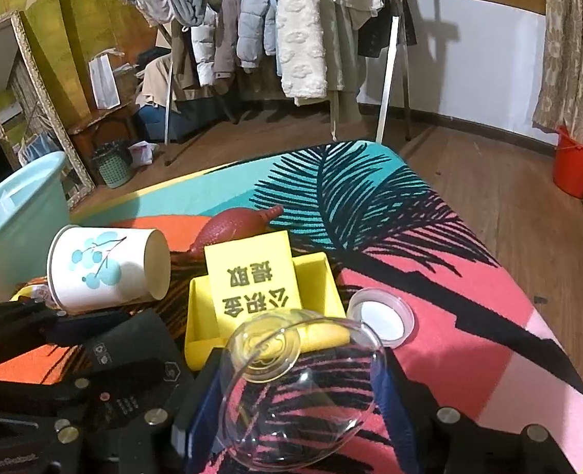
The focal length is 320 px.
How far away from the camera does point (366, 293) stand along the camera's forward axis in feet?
0.616

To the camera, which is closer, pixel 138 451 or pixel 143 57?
pixel 138 451

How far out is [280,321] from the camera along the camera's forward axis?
4.90 inches

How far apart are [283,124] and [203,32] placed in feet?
2.722

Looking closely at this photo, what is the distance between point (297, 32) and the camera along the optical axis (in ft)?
2.569

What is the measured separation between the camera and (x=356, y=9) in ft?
2.747

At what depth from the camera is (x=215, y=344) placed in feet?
0.557

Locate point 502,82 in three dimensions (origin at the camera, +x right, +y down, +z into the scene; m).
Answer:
(1.205, -0.949, 1.389)

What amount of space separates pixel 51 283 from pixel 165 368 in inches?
4.63

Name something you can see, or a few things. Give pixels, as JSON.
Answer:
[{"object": "clear plastic cup", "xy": [298, 394]}]

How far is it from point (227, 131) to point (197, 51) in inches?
26.53

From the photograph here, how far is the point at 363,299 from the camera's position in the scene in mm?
187

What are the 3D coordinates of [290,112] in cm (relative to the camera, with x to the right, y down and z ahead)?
(-1.5, -94.4, 225.9)

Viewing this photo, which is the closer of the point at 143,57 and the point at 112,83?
the point at 112,83

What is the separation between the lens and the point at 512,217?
1039 millimetres

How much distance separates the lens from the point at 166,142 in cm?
180.1

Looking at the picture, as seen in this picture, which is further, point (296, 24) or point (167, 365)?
point (296, 24)

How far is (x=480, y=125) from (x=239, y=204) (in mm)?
1900
